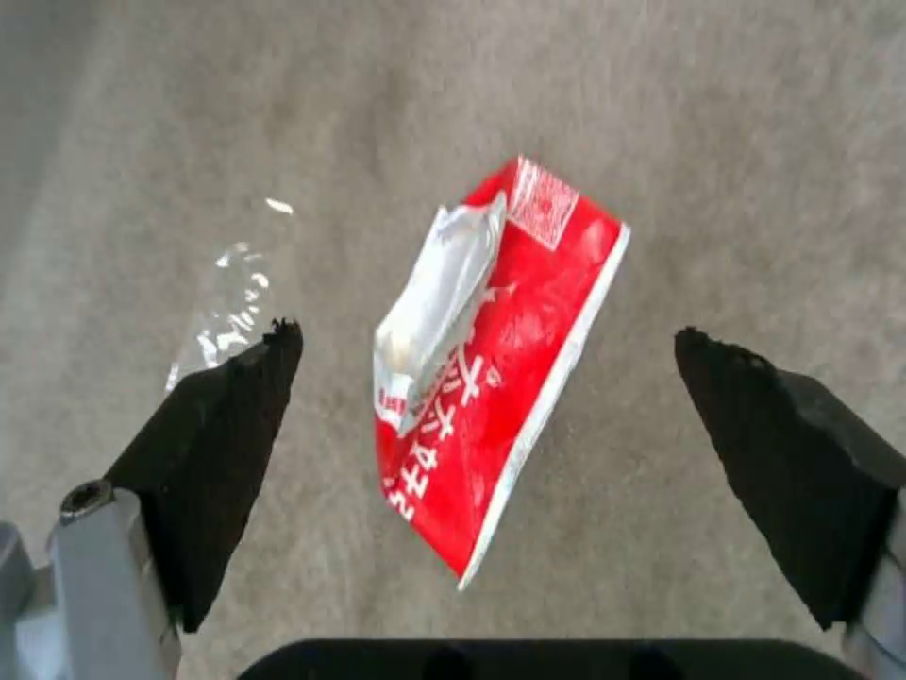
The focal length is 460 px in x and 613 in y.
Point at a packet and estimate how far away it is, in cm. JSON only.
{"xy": [491, 378], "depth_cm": 22.8}
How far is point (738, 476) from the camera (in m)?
0.099
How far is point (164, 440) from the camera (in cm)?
7.8
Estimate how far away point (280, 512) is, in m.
0.269
